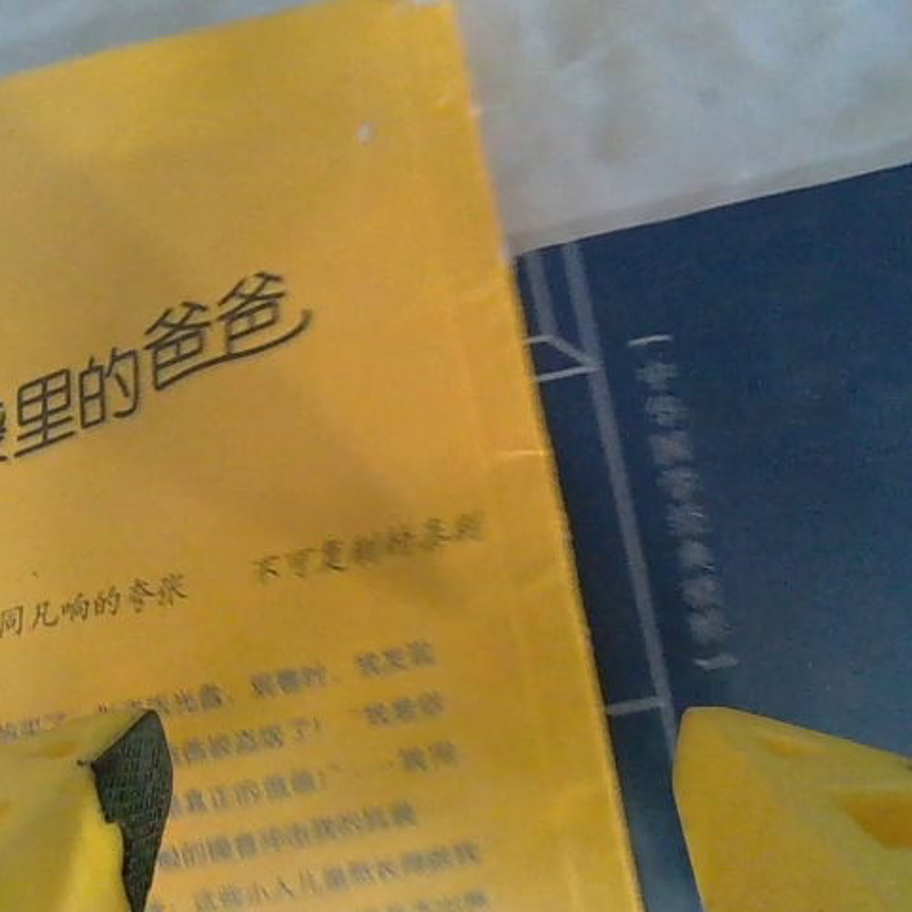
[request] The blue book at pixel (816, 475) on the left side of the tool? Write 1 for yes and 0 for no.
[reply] 0
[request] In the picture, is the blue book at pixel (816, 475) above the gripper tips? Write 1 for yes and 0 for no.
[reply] 1
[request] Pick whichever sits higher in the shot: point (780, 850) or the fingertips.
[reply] the fingertips
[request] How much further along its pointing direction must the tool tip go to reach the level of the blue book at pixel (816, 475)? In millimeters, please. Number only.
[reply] 27
